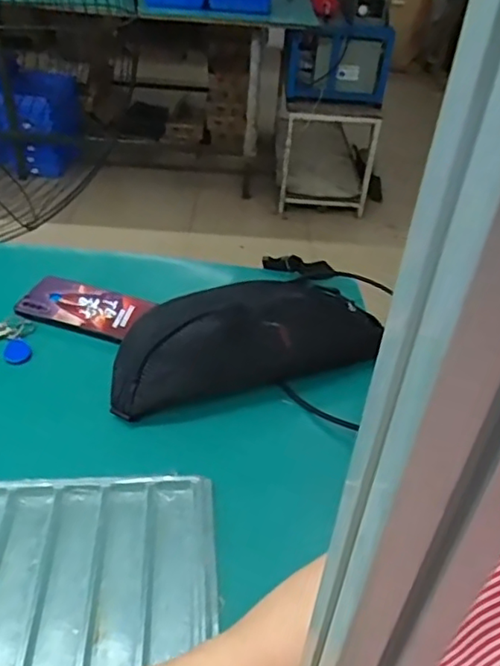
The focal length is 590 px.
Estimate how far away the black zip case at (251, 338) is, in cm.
61.3
